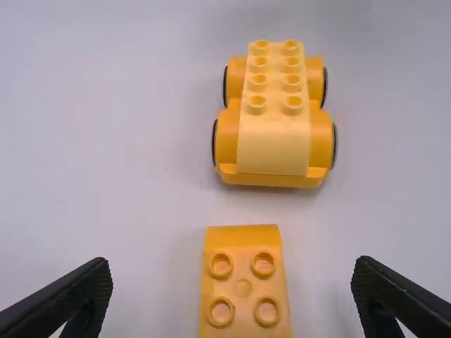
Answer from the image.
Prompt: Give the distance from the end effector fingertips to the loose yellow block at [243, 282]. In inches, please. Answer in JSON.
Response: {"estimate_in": 0.4}

